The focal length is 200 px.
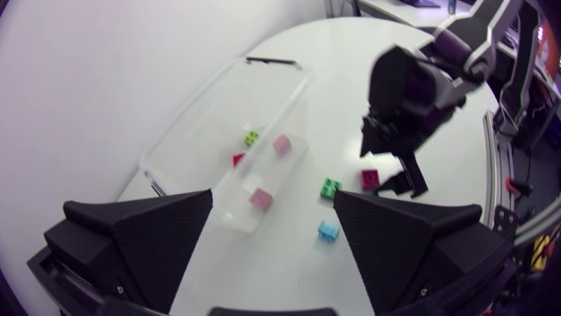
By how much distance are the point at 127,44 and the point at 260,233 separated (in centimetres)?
57.7

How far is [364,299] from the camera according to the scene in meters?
0.219

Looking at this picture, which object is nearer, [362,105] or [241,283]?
[241,283]

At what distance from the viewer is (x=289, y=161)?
0.367m

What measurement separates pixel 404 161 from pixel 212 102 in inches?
13.48

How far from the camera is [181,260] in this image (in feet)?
0.218

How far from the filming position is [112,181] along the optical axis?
466 mm

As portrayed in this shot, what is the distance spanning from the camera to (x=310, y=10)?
1057 millimetres

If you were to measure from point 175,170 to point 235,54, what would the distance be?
1.879ft

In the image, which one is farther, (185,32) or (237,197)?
(185,32)

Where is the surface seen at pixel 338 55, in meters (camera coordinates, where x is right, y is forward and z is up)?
(0.224, 0.598, 0.294)

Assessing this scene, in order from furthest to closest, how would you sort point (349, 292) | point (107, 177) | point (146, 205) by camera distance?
point (107, 177) > point (349, 292) > point (146, 205)

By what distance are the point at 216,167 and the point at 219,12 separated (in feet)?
1.840

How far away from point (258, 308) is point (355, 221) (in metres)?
0.306

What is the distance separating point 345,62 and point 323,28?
12.45 inches

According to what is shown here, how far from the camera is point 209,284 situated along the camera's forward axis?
0.293 metres

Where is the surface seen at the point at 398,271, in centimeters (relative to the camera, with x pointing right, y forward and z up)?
(4.2, 4.6, -4.3)

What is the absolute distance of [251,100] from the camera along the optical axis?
1.431 feet

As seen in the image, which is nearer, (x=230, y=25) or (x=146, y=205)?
(x=146, y=205)

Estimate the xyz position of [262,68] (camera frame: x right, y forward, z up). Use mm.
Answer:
(-18, 348, 137)

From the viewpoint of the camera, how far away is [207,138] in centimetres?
37.4

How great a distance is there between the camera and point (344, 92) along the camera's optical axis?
48.8 cm

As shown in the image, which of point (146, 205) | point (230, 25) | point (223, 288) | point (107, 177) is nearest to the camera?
point (146, 205)
